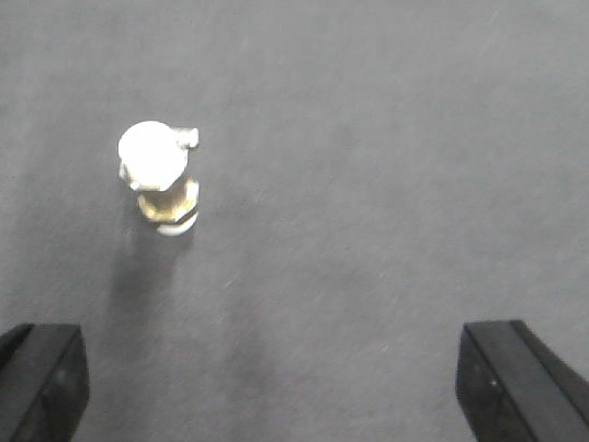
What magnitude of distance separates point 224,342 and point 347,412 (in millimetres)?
90

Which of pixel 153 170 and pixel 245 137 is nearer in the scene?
pixel 153 170

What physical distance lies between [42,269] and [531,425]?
0.357 m

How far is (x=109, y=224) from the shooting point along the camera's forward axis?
39.2 centimetres

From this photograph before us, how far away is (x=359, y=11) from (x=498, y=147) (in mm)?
179

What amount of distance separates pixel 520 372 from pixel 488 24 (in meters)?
0.476

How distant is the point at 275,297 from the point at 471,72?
26.4cm

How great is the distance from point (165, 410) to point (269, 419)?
0.066 meters

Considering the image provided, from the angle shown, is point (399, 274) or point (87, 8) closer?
point (399, 274)

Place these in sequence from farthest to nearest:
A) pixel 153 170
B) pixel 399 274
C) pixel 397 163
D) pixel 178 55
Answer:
pixel 178 55 → pixel 397 163 → pixel 399 274 → pixel 153 170

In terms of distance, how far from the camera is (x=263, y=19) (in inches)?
19.30

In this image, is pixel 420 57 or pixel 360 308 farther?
pixel 420 57

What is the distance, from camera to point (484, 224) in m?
0.412

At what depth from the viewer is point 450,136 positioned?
445 millimetres

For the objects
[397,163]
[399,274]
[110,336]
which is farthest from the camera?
[397,163]

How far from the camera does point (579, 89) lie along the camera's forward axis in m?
0.472

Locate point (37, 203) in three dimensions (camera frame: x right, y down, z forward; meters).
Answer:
(-0.190, -0.013, 0.395)

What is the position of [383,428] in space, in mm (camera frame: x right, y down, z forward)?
(55, 128, 346)

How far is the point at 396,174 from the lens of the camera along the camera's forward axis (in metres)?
0.426

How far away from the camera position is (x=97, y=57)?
45.7cm

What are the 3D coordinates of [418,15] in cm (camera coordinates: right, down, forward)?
(11.4, -18.9, 50.2)

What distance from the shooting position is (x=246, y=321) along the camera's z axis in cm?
36.9

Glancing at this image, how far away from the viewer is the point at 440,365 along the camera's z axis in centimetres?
36.4
